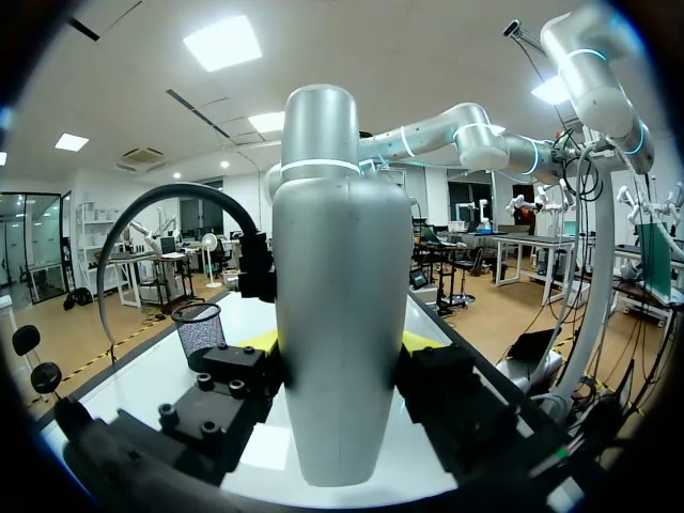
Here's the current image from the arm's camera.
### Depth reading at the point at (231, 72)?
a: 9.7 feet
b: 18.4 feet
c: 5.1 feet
c

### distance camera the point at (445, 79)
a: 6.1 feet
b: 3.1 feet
a

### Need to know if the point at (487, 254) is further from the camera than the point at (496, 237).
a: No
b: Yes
b

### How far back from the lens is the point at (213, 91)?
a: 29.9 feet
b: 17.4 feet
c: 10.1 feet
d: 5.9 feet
d

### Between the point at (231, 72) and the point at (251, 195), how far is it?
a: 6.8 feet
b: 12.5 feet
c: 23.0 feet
b

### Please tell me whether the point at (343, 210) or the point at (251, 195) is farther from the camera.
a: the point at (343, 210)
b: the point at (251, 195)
b

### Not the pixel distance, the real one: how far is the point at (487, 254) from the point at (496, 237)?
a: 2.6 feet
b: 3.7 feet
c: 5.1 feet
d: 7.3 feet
b

